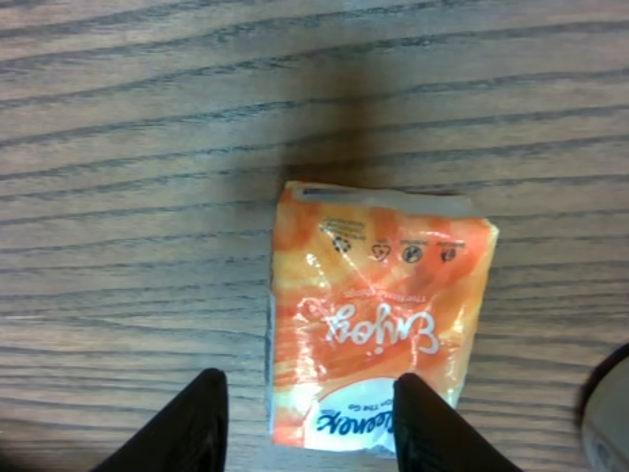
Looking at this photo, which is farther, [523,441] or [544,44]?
[523,441]

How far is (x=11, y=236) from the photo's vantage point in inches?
5.21

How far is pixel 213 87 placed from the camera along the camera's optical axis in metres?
0.12

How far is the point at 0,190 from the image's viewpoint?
0.417 feet

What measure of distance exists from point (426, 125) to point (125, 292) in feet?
0.34

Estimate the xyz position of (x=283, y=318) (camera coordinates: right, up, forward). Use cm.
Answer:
(-0.7, -2.0, 10.9)

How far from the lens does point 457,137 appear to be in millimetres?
120

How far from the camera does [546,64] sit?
0.11 m

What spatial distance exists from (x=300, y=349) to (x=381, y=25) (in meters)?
0.08

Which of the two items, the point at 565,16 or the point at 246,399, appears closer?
the point at 565,16

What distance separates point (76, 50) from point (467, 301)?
119mm

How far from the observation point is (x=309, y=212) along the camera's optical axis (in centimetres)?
10.3

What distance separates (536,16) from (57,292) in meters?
0.16

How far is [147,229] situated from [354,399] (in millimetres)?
77

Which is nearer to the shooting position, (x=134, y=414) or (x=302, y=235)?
(x=302, y=235)

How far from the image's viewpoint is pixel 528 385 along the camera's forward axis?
5.86 inches

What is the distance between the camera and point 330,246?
0.10 metres

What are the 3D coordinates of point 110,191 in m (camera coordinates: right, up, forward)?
(-0.059, 0.013, 0.127)

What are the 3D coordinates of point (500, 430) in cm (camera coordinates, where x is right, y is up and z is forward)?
(6.6, -6.9, 15.6)

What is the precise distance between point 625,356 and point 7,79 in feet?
0.67

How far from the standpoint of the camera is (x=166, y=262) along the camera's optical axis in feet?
0.44

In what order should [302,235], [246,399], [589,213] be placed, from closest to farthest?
[302,235] → [589,213] → [246,399]

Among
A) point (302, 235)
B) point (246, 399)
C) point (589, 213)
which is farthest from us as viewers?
point (246, 399)
